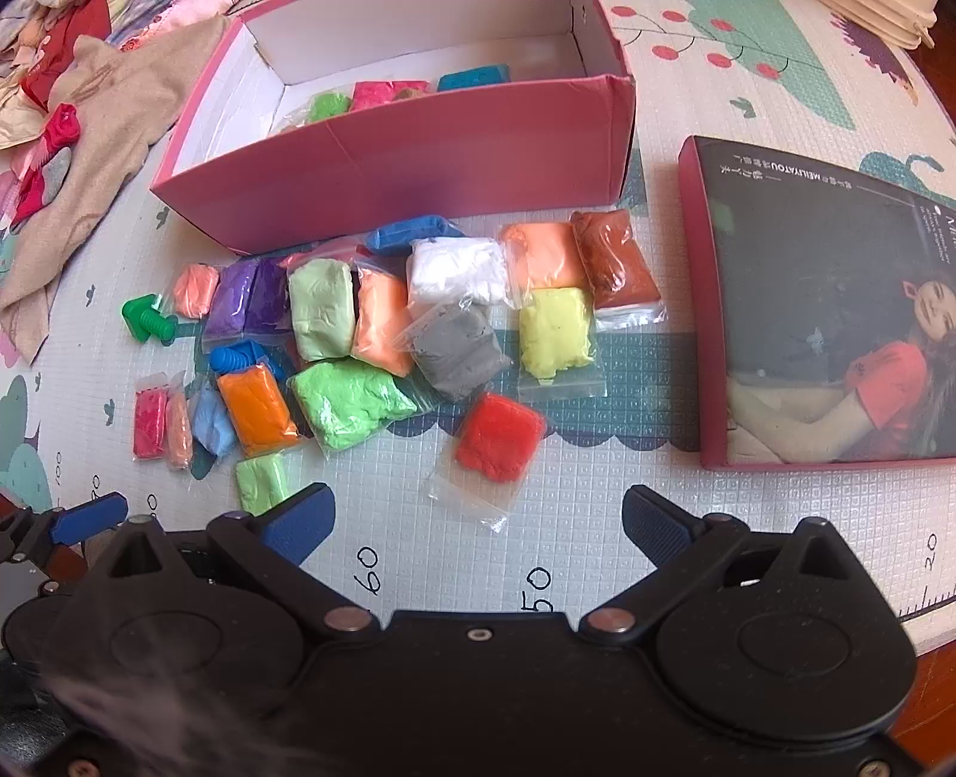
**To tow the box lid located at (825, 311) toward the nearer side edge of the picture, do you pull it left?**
No

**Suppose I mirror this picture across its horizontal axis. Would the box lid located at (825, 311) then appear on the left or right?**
Right

